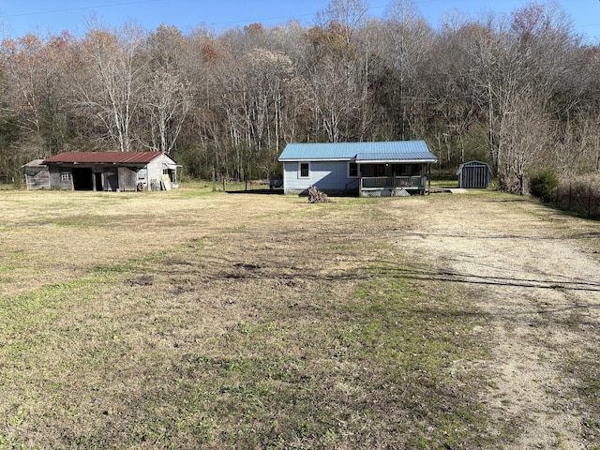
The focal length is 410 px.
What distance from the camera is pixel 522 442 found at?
275 centimetres

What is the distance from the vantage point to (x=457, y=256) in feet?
27.4

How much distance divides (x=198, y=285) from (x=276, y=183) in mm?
24963

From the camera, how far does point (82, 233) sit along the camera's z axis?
11.7m

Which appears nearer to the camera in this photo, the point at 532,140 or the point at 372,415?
the point at 372,415

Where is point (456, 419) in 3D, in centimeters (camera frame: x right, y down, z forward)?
(114, 142, 301)

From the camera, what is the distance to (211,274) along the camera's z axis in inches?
282

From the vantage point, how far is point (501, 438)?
2801mm

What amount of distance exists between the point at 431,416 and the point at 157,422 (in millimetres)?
2012

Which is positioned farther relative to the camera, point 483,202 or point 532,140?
point 532,140

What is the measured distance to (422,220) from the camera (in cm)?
1383

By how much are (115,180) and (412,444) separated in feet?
106

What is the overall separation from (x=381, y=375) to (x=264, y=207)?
52.2 ft

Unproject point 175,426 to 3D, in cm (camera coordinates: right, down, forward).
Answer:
(-89, 144, 295)

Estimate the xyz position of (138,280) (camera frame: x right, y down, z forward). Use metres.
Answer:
(-2.64, 0.91, 6.74)

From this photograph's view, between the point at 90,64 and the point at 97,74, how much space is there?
370 cm

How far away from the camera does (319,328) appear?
4719mm

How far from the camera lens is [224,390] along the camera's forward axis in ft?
11.3

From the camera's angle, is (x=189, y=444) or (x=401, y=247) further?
(x=401, y=247)

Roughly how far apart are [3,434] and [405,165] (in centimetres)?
2637

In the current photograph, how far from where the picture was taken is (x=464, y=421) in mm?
2992

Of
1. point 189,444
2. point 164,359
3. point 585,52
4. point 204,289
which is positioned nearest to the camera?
point 189,444

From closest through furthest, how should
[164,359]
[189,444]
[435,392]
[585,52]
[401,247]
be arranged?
[189,444] → [435,392] → [164,359] → [401,247] → [585,52]
